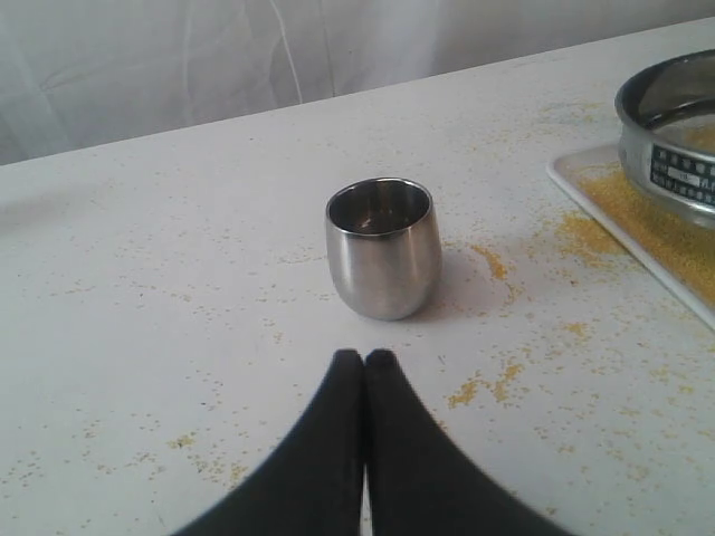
The small steel cup at (381, 222): how wide? The small steel cup at (381, 222): about 6.8 cm.
How far is the small steel cup at (381, 222) from the sieve at (666, 101)? About 27.4 cm, straight-line.
Tell which is farther away: the sieve at (666, 101) or the small steel cup at (381, 222). My answer is the sieve.
